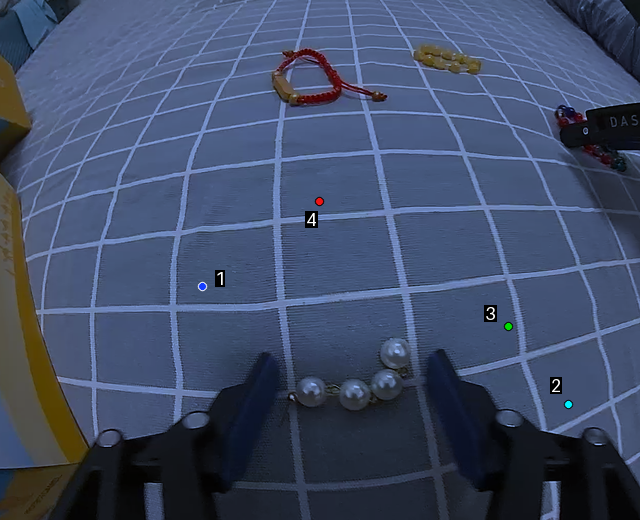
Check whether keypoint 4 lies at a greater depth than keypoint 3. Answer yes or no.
Yes.
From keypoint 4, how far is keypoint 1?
6.4 centimetres.
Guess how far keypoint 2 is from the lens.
9.4 centimetres.
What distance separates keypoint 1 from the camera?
12.9 centimetres.
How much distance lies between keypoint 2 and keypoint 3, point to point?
4.8 centimetres.
